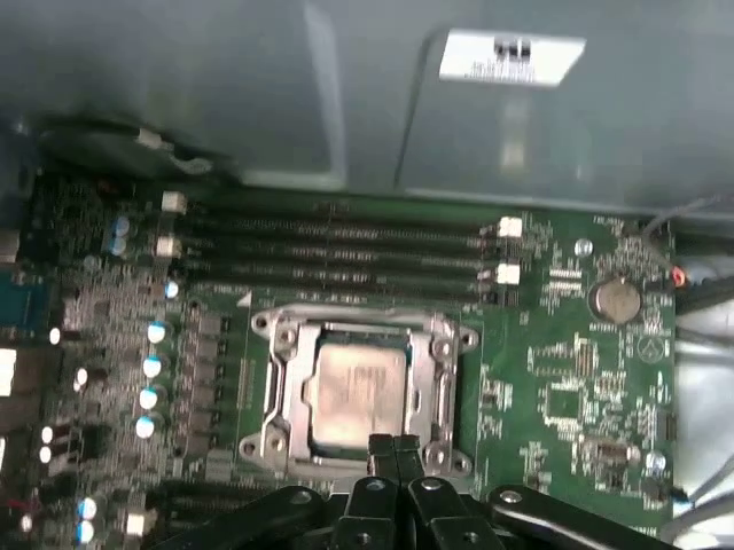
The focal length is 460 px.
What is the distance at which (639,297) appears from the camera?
0.204 metres

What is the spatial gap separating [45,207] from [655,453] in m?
0.302

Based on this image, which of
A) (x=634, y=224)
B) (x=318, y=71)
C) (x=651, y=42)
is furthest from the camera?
(x=634, y=224)

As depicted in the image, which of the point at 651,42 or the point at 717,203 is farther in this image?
the point at 717,203

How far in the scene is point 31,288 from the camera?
0.205 meters

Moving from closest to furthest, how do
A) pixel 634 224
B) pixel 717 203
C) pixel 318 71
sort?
pixel 318 71 → pixel 717 203 → pixel 634 224

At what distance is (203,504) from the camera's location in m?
0.196

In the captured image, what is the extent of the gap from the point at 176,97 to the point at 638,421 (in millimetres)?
229

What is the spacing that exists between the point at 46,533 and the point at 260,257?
153 mm

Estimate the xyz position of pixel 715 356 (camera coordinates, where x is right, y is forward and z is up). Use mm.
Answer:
(173, 222, -38)

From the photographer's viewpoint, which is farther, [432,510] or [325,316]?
[325,316]

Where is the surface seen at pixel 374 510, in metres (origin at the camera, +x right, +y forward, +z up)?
(0.002, 0.097, -0.049)

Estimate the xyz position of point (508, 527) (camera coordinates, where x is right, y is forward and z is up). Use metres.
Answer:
(0.033, 0.103, -0.056)

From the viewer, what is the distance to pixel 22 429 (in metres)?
0.194

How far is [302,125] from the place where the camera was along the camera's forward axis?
0.507ft

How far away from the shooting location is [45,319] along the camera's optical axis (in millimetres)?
206

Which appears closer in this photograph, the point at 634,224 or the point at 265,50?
the point at 265,50

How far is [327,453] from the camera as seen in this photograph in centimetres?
19.9

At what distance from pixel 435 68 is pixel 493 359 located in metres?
0.136

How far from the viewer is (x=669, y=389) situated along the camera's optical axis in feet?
0.676

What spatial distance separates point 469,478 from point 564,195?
0.132 meters

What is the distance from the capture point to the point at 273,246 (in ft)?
0.693

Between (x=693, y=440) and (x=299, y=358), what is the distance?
0.192m
